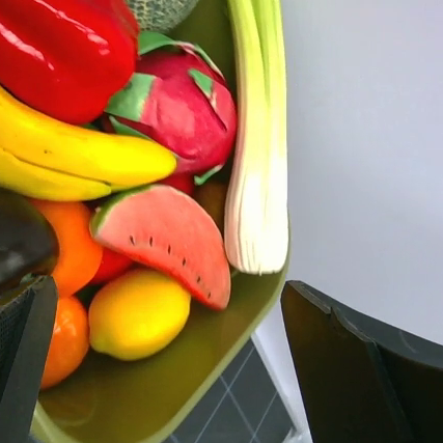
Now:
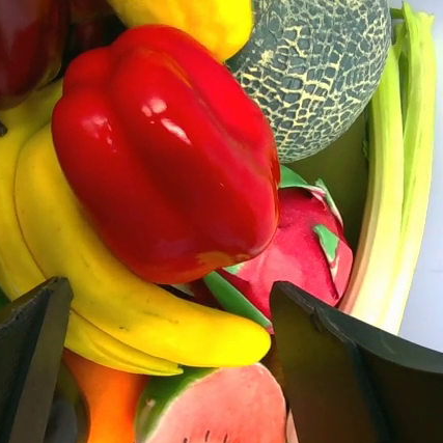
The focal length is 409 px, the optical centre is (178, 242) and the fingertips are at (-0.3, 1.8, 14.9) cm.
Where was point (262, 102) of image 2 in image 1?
out of view
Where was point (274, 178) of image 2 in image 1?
[131, 30]
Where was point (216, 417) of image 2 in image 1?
[155, 228]
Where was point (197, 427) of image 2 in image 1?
[140, 231]
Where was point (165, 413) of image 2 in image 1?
[109, 213]
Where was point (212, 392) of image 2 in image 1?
[146, 206]
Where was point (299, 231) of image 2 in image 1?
[179, 79]
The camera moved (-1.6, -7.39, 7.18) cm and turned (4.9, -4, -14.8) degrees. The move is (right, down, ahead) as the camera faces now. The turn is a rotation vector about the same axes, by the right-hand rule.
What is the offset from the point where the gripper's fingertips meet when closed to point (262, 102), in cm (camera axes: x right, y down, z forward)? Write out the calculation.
Same point in image 1: out of view, so can't triangulate
Depth by eye ~ 18.1 cm
Right of the camera = (x - centre x) * depth / focal length = (262 - 178) * 18.1 / 409 = 3.7 cm
Down from the camera = (y - centre y) * depth / focal length = (102 - 242) * 18.1 / 409 = -6.2 cm
Offset = (right, down, depth) - fingertips = (3.7, -6.2, 18.1) - (-0.3, 1.8, 14.9) = (4.0, -8.0, 3.2) cm
If I closed now, would that point be between the fingertips? no
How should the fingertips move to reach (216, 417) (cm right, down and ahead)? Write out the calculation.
Same point in image 1: (155, 228)
Lens distortion: small
With the camera's turn undone = (155, 228) rotated by (-4.9, 4, 14.8) degrees = (183, 261)
Shift in y = 261 - 417 = -156 px
Pixels from centre = 261 - 242 = 19 px
Depth = (focal length * move down - pixels from centre * move ahead) / shift = (409 * (-7.39) - 19 * 7.18) / (-156) = (-3022.51 - 136.42) / (-156) = -3158.93 / (-156) = 20.2 cm
Right of the camera = (x - centre x) * depth / focal length = (216 - 178) * 20.2 / 409 = 1.9 cm
Down from the camera = (y - centre y) * depth / focal length = (417 - 242) * 20.2 / 409 = 8.6 cm
Offset = (right, down, depth) - fingertips = (1.9, 8.6, 20.2) - (-0.3, 1.8, 14.9) = (2.2, 6.8, 5.3) cm
If I closed now, would that point be between the fingertips? no
